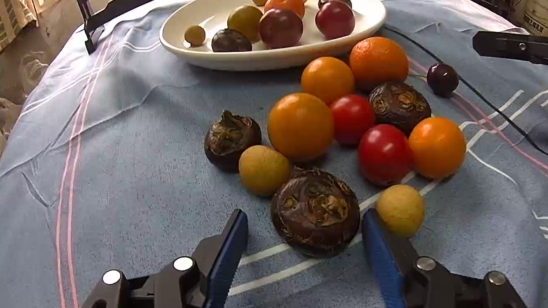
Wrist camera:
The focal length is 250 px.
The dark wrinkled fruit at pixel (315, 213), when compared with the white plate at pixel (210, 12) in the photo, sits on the right.
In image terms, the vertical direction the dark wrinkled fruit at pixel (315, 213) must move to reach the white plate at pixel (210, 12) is up.
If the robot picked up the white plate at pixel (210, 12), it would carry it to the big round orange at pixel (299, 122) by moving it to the right in the frame.
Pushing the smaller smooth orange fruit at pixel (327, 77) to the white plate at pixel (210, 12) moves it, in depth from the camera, farther
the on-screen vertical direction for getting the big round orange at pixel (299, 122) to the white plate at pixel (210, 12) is up
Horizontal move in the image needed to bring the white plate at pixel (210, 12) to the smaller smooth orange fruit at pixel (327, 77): right.
